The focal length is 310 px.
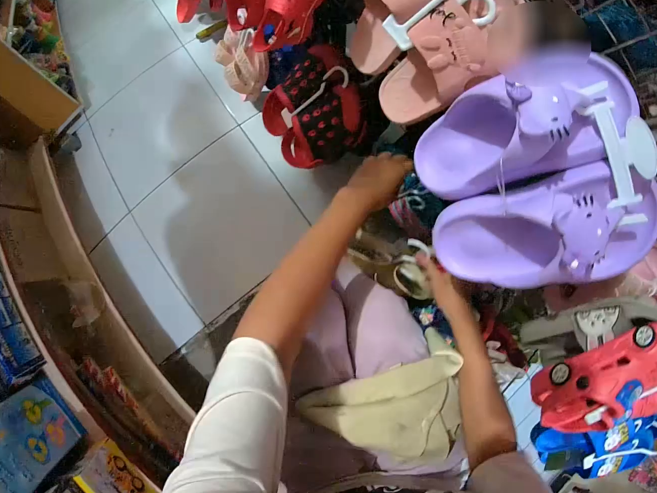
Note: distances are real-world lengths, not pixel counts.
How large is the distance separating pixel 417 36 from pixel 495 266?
0.23 m

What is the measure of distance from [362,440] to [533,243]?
0.884 feet

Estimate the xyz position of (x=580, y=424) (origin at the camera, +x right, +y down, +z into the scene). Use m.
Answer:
(0.287, 0.204, 0.220)

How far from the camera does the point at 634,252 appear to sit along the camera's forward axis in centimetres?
16.8

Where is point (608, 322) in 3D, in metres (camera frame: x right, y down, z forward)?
(0.275, 0.072, 0.204)

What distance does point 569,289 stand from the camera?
1.043 ft

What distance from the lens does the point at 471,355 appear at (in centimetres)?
35.4

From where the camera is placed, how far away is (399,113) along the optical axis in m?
0.35

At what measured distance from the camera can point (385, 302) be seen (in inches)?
14.65

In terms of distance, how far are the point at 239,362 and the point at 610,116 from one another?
35.1 cm

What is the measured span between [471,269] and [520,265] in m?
0.05

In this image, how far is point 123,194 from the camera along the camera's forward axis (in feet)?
2.61

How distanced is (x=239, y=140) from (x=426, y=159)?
66.8 centimetres

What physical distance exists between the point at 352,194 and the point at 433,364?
9.02 inches

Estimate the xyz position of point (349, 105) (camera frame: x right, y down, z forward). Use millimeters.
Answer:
(31, -234, 473)

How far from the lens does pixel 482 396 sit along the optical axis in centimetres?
32.5

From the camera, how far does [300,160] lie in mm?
636

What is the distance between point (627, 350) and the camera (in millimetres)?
165
